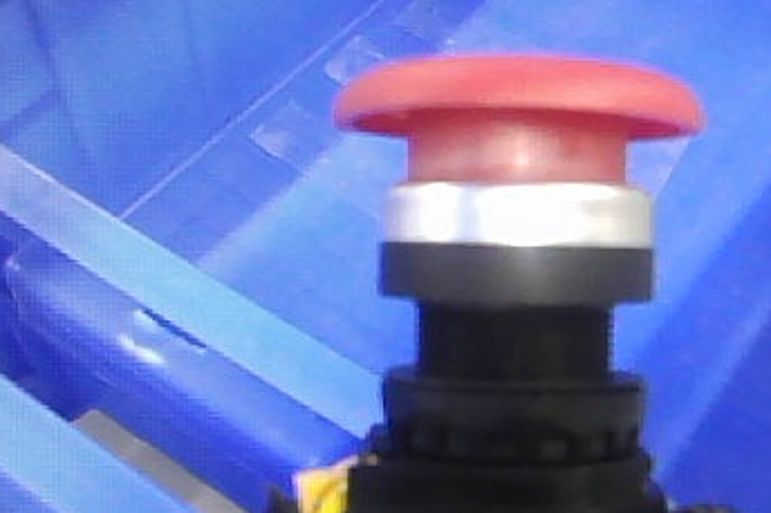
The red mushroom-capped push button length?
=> ~3.7 cm
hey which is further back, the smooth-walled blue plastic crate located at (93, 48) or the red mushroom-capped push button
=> the smooth-walled blue plastic crate
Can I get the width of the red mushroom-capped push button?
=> ~1.2 cm
